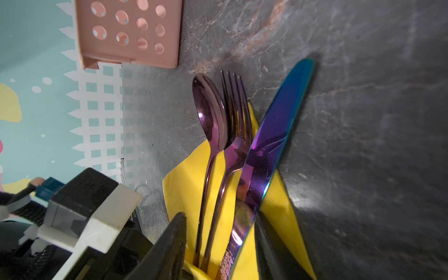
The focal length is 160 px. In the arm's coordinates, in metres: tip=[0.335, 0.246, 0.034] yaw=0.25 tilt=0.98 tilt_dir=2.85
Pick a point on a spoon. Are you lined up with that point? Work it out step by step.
Spoon: at (210, 114)
Spot straight below the gripper: (238, 213)
Error right in the picture ≈ -0.011 m
Error up in the picture ≈ 0.063 m
Picture right, in the arm's axes = (cos(yaw), sin(yaw)) = (cos(0.25), sin(0.25)) = (0.969, 0.247)
Picture up, in the arm's axes = (-sin(yaw), cos(yaw)) = (-0.247, 0.969)
Move = error right × picture right + error up × picture up = -0.011 × (0.969, 0.247) + 0.063 × (-0.247, 0.969) = (-0.026, 0.058) m
Target = tip + move = (0.335, 0.246) + (-0.026, 0.058) = (0.309, 0.304) m
Length of the move = √((-0.026)² + 0.058²) = 0.064 m
Lined up (within 0.02 m)? 0.064 ≥ 0.02, so no
